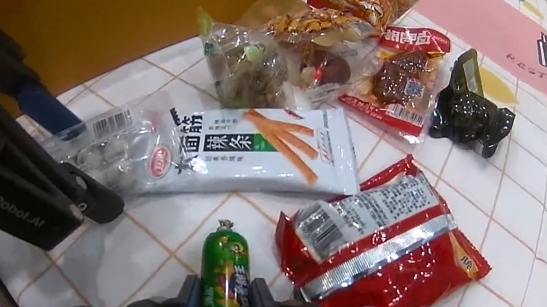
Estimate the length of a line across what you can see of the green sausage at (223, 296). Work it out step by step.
Actual size ≈ 1.7 cm
Edges: (202, 296), (248, 296)
Apparent size = 248 − 202 = 46 px
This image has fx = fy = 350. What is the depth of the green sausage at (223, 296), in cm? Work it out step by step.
Depth = focal length × actual size / apparent size = 350 × 1.7 / 46 = 12.9 cm
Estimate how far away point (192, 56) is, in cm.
26.3
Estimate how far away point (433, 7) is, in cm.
32.7
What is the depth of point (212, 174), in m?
0.20
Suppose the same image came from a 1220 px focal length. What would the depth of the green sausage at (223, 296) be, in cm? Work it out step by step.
Depth = focal length × actual size / apparent size = 1220 × 1.7 / 46 = 45.1 cm
